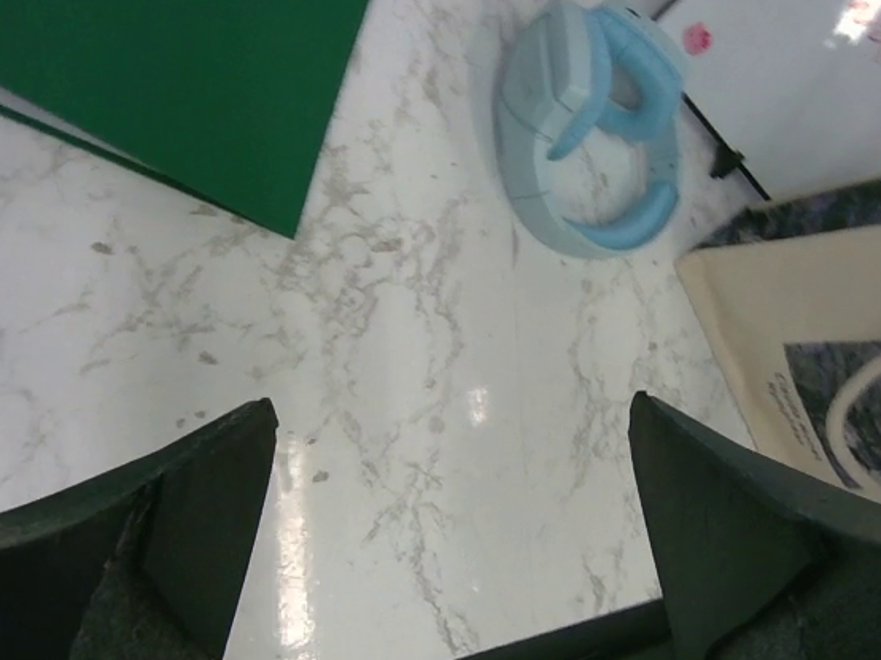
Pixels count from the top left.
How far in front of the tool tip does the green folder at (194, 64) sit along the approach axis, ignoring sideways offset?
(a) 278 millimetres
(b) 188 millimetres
a
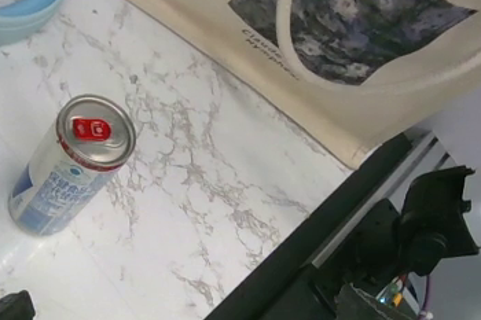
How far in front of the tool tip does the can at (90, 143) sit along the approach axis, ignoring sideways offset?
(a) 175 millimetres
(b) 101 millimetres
a
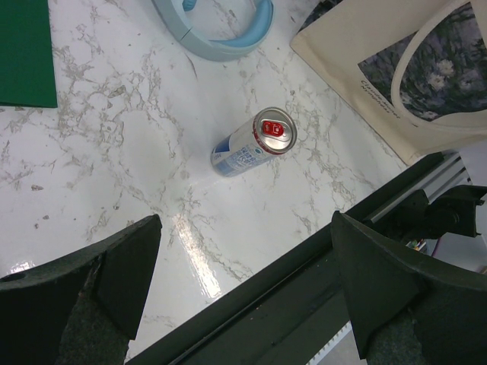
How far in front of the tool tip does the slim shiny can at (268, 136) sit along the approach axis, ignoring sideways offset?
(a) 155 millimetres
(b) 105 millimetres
a
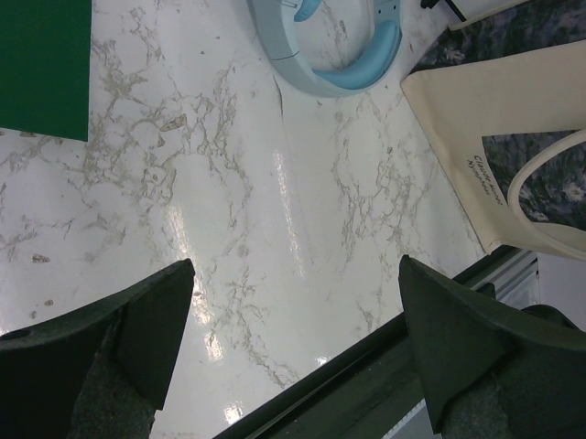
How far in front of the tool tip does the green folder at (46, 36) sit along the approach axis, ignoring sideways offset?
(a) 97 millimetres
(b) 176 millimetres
b
